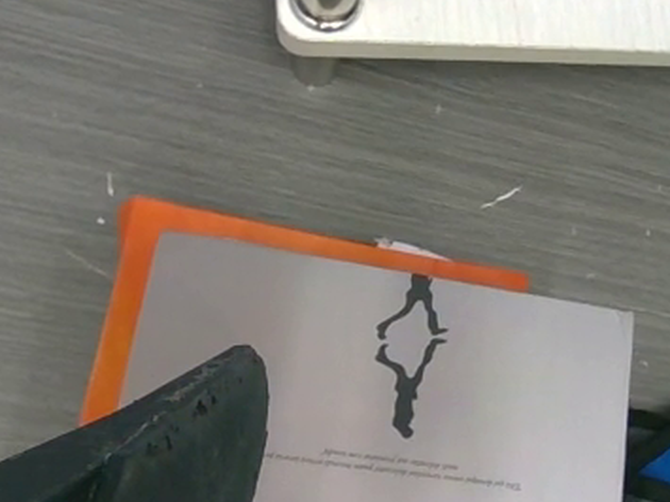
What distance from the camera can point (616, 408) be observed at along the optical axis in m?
0.285

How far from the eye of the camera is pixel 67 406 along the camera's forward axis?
0.375 meters

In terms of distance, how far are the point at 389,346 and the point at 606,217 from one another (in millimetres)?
189

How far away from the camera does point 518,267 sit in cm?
40.7

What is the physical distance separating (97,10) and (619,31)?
0.813 feet

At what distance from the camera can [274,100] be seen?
1.361ft

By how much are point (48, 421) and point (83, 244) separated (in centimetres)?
7.8

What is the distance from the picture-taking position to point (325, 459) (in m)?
0.274

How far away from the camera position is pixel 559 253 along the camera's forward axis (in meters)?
0.411

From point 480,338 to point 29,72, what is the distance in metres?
0.250

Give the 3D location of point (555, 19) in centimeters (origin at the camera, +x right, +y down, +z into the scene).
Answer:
(10.2, -10.7, 36.7)

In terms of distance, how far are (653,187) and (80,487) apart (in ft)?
1.291

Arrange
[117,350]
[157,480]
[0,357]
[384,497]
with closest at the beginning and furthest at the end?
[157,480], [384,497], [117,350], [0,357]

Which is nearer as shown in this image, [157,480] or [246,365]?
[157,480]

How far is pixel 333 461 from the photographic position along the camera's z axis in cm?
27.4

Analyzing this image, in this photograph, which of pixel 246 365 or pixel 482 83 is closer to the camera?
pixel 246 365

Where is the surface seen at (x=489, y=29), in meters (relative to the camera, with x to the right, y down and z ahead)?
(0.070, -0.100, 0.363)

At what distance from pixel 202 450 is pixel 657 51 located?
0.326m

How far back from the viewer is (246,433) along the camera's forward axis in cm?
14.2

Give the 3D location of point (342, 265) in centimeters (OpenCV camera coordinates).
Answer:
(0.4, 0.5, 29.1)

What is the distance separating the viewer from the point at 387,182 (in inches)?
16.18

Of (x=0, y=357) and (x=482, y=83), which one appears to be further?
(x=482, y=83)

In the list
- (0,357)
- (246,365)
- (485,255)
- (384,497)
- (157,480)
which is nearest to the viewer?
(157,480)
